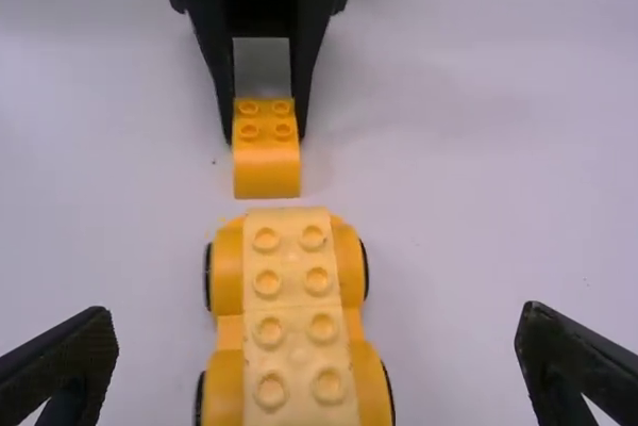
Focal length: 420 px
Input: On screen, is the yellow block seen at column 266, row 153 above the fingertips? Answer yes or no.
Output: Yes.
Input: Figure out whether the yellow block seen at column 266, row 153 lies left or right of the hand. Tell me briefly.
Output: Left, no doubt.
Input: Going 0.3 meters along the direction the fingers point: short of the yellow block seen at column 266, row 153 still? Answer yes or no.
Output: No.
